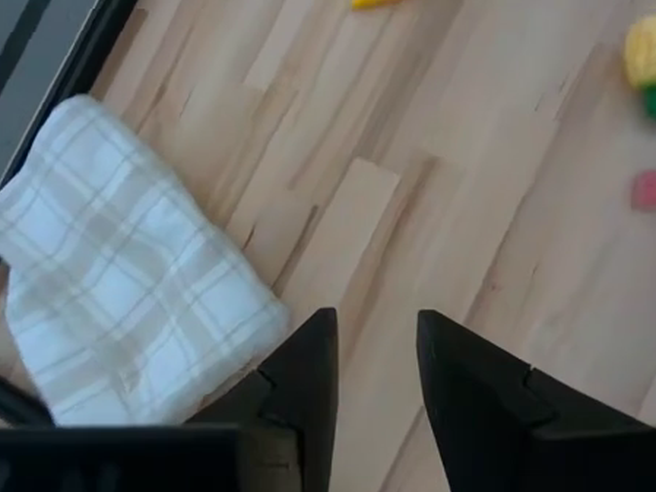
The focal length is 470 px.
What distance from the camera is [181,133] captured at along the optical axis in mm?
417

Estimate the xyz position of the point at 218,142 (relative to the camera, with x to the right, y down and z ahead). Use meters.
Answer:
(-0.094, -0.089, 0.411)

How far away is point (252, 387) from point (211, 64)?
406 millimetres

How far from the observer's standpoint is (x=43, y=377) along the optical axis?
36.7 cm

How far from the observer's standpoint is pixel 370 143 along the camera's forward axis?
1.279 feet

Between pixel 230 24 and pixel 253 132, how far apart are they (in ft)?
0.34

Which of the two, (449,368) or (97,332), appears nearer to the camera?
(449,368)

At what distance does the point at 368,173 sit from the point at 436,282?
0.10 meters

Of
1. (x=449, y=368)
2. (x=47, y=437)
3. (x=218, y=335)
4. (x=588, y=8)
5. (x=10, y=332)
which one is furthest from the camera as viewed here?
(x=10, y=332)

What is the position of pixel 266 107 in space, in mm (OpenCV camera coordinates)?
(-52, -119, 408)

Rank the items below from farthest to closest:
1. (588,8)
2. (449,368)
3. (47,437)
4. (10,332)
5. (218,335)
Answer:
(10,332), (588,8), (218,335), (449,368), (47,437)

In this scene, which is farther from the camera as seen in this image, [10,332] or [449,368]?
[10,332]

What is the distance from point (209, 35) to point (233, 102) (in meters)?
0.07

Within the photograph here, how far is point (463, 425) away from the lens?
0.254ft

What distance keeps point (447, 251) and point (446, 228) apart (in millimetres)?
19

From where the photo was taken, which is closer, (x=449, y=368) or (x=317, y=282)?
(x=449, y=368)

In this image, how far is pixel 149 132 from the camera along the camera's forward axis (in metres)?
0.42

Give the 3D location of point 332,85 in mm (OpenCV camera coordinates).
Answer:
(4, -135, 401)

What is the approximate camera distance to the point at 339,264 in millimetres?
382

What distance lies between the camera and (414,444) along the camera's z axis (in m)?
0.36

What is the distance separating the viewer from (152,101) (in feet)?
1.39

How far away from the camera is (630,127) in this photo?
0.36m

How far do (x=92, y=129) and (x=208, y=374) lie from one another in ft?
0.67
